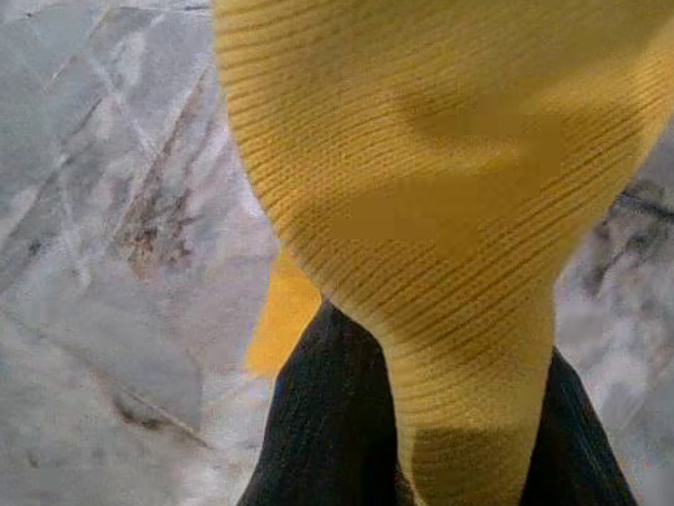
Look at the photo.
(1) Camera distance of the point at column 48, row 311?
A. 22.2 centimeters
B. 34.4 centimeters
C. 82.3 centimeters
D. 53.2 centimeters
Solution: C. 82.3 centimeters
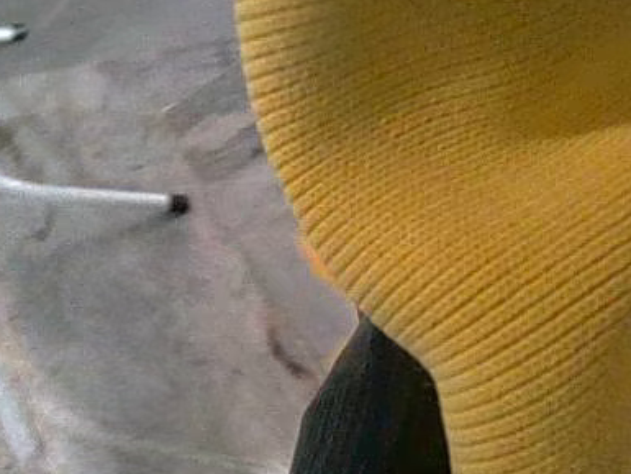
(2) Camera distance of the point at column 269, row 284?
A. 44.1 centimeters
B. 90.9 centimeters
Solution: B. 90.9 centimeters
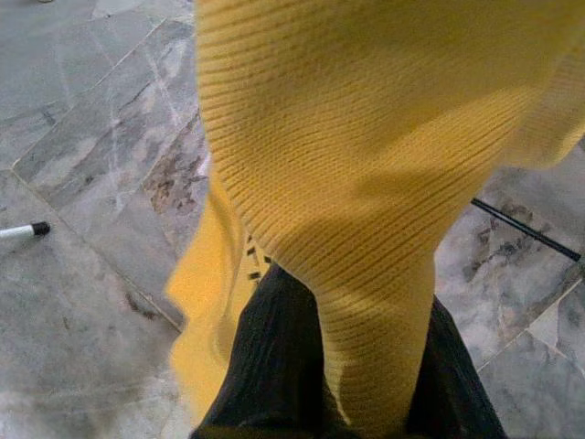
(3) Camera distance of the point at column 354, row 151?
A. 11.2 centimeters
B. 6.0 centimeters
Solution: B. 6.0 centimeters
